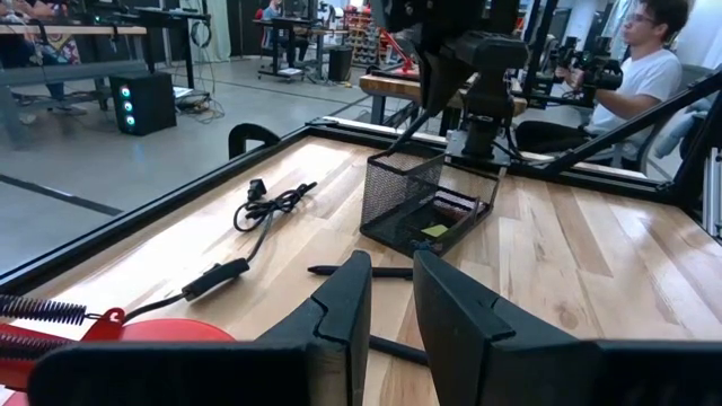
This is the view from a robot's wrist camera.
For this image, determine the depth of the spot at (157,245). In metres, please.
Roughly 0.40 m.

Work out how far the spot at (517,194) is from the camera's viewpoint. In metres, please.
Roughly 0.60 m.

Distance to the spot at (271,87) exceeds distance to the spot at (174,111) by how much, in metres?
Roughly 1.18 m.

